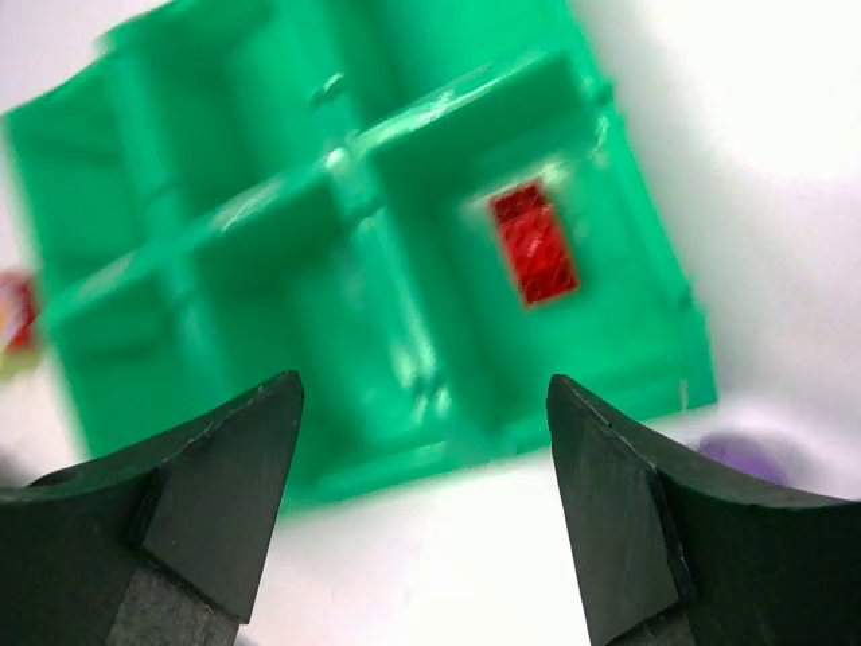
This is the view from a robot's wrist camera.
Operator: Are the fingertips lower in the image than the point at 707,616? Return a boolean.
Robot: False
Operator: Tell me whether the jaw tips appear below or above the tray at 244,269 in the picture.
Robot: Below
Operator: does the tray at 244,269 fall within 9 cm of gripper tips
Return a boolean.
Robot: False
